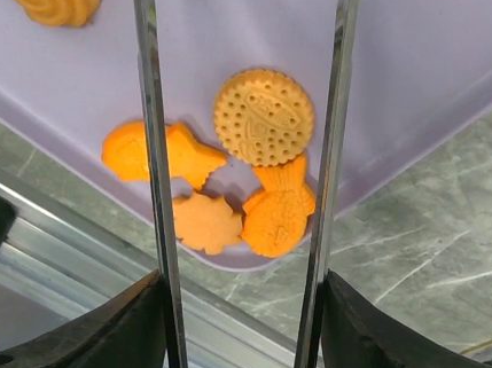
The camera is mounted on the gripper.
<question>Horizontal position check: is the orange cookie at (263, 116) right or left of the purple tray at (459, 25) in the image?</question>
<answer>left</answer>
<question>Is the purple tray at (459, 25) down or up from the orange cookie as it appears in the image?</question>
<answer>up</answer>
